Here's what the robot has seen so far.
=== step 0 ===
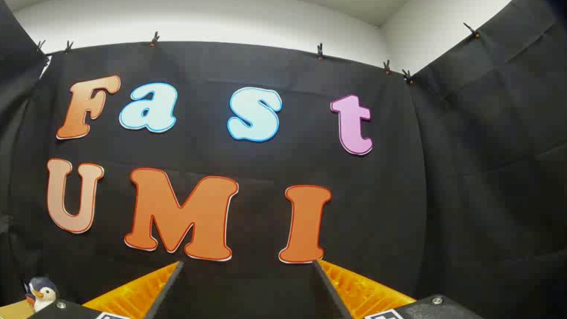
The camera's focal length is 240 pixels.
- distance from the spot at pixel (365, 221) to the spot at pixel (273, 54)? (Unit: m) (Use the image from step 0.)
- About 1.009 m.
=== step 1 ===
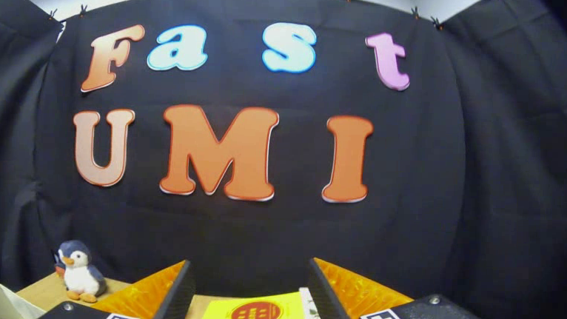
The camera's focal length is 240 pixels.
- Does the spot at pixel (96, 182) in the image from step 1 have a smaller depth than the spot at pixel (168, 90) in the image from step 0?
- Yes.
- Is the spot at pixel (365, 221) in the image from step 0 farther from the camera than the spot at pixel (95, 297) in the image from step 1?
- Yes.
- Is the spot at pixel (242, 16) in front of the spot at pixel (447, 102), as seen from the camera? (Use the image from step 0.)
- No.
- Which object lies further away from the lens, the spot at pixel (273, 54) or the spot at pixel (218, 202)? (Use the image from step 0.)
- The spot at pixel (273, 54).
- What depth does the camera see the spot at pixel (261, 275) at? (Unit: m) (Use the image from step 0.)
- About 0.749 m.
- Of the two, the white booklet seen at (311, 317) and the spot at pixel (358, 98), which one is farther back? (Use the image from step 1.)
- The spot at pixel (358, 98).
